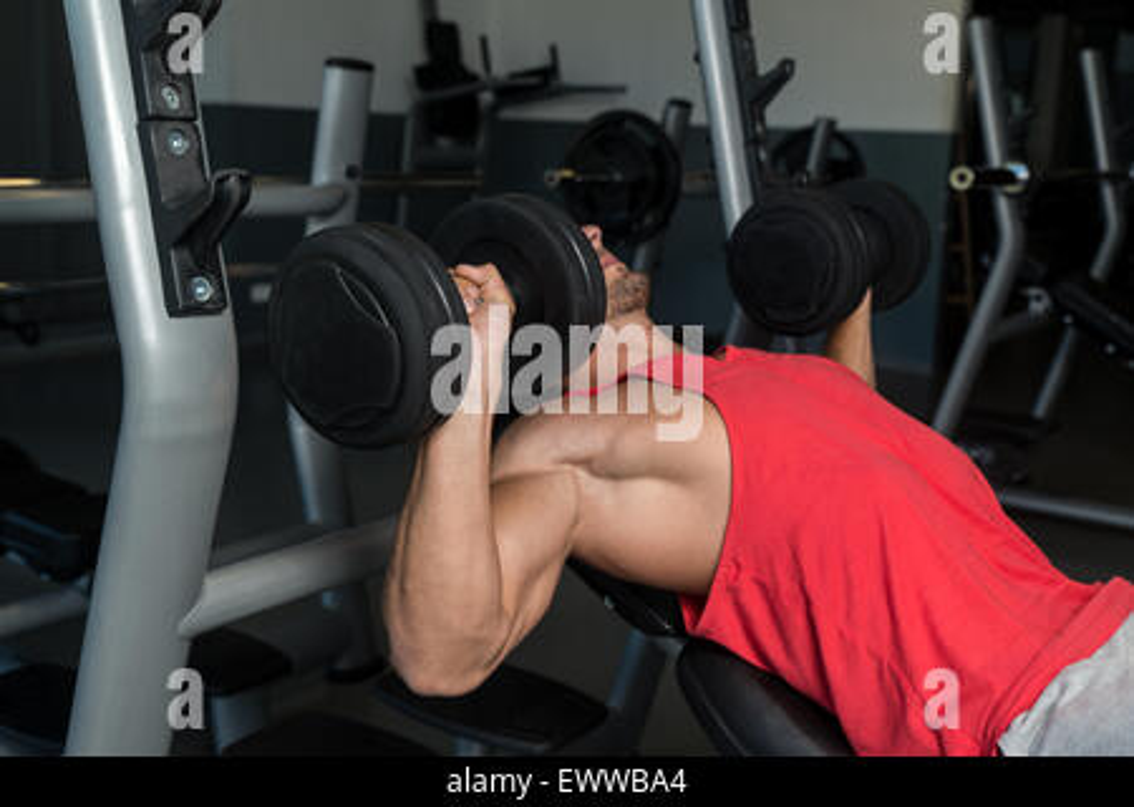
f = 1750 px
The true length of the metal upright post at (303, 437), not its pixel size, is 0.83 m.
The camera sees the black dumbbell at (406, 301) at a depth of 1.42 m.
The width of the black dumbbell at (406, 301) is 0.17 m.
